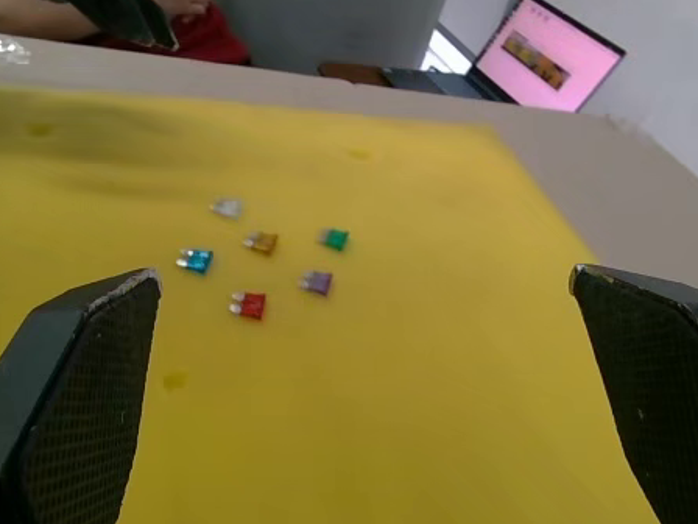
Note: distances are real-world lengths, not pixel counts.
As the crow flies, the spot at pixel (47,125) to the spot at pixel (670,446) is 17.5 inches.
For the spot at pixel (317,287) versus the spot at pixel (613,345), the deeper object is the spot at pixel (317,287).
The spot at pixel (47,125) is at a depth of 16.6 inches.
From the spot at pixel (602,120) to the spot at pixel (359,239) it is 19.3 inches.
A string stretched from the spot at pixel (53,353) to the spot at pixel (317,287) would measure 11.9 inches.
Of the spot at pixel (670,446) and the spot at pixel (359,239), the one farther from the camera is the spot at pixel (359,239).
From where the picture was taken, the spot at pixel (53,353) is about 2.6 inches away.
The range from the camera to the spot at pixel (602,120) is 30.2 inches.
